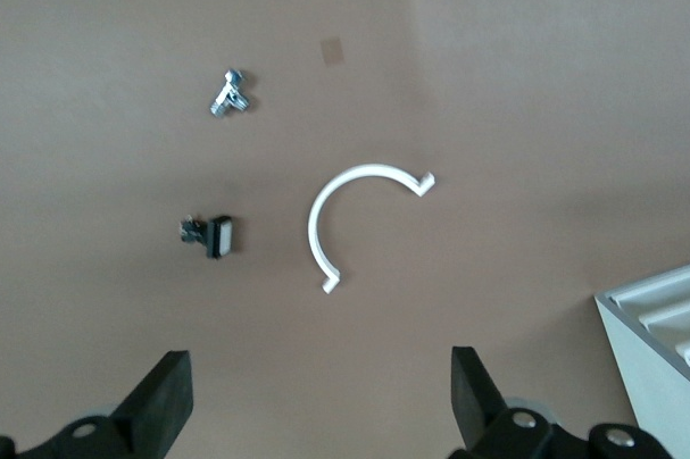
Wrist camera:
Horizontally, the white curved strip at (314, 223) is offset from the gripper to the left.
